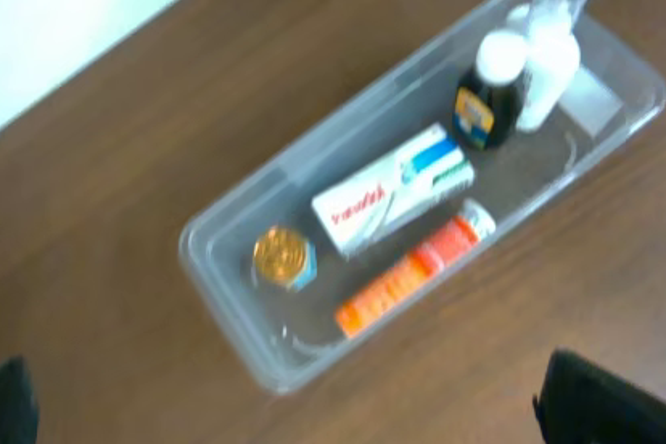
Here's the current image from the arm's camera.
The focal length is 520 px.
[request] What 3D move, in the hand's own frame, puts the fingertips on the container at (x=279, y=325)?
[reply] left 0.9 centimetres / down 21.1 centimetres / forward 26.9 centimetres
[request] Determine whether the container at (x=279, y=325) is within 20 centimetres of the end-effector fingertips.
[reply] no
